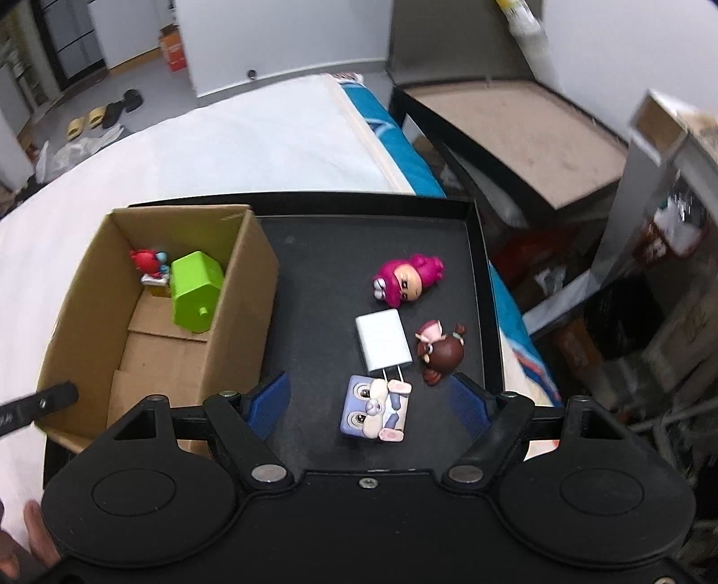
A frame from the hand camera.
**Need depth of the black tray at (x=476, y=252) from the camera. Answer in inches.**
12.6 in

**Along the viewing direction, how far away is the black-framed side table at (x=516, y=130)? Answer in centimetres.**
49.4 cm

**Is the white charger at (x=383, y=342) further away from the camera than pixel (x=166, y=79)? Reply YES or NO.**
NO

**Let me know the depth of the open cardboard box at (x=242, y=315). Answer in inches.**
8.6 in

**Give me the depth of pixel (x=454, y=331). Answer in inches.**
10.6 in

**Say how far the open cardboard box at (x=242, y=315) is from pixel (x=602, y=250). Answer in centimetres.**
47.9 cm

